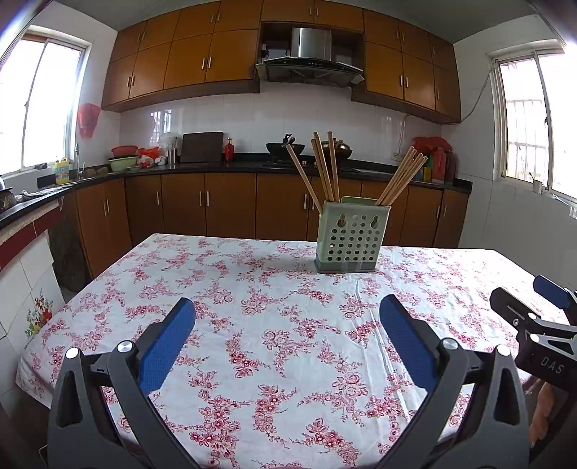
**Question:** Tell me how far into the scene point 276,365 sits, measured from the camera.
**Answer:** About 0.216 metres

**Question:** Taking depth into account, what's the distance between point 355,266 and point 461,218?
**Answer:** About 1.924 metres

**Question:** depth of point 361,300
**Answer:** About 0.339 metres

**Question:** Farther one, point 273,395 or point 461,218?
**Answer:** Point 461,218

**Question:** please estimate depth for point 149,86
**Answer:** About 1.346 metres

